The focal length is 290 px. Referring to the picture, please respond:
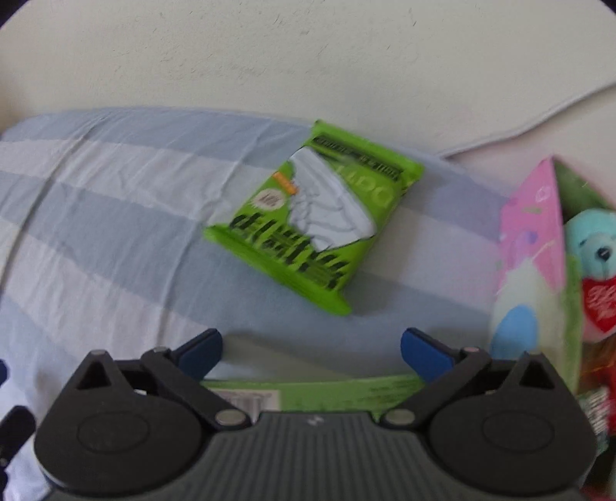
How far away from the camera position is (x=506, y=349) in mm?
128

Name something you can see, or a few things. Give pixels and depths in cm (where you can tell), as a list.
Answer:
- pink gift box (533, 246): 13.8 cm
- green box (346, 392)
- green snack packet (316, 215): 16.4 cm

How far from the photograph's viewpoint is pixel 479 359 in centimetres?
8.0

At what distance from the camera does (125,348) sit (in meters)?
0.14

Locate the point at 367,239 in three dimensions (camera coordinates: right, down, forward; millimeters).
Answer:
(29, -15, 161)

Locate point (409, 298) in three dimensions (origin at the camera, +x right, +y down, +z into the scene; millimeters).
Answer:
(58, 21, 171)

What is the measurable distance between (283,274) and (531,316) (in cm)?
13.5

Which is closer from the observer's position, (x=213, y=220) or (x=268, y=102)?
(x=213, y=220)

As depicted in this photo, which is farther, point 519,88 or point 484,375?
point 519,88

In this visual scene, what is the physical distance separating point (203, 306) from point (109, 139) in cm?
22.3

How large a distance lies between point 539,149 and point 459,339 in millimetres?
174

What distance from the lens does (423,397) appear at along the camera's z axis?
63 mm

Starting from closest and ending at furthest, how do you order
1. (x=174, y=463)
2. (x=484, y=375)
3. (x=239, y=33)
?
1. (x=174, y=463)
2. (x=484, y=375)
3. (x=239, y=33)

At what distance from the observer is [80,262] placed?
16.4cm

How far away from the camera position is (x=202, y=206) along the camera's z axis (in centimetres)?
18.9

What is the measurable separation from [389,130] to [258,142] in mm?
109

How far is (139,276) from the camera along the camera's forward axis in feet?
0.54

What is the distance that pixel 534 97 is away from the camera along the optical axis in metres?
0.14
